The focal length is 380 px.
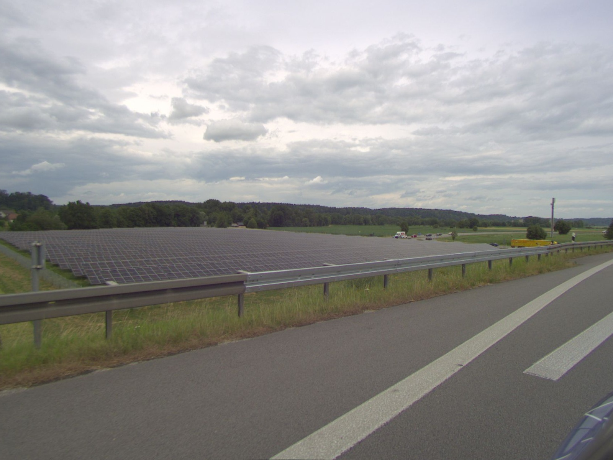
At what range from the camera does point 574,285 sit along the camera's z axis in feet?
33.3

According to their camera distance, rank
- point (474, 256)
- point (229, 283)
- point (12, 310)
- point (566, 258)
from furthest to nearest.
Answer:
point (229, 283) > point (12, 310) > point (566, 258) > point (474, 256)

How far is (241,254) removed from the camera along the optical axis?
76.3 m

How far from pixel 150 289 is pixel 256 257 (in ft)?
111

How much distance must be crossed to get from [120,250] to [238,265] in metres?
31.7

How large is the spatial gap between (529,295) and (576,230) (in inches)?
718

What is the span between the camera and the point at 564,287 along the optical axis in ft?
31.9

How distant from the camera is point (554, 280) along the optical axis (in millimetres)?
10953

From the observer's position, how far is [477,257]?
11.3 metres

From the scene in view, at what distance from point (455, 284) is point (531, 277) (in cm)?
378

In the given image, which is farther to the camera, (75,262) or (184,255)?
(184,255)

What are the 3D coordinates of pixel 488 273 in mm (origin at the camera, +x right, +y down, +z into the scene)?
(5590, 1292, 12001)

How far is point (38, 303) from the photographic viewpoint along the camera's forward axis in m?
43.3

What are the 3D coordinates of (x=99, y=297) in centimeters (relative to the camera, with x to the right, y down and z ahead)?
(-2651, 832, 4776)

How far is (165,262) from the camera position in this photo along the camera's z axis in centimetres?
6427

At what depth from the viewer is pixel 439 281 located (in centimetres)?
982

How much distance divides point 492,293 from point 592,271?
7.25 meters

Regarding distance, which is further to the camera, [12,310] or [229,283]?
[229,283]

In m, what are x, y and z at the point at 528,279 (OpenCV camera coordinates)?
(6.33, 1.36, 11.13)

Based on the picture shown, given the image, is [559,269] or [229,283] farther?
[229,283]

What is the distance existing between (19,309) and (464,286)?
45176 mm

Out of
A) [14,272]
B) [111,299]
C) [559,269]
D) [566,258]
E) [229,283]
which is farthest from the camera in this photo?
[14,272]

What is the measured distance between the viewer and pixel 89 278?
53.4 meters
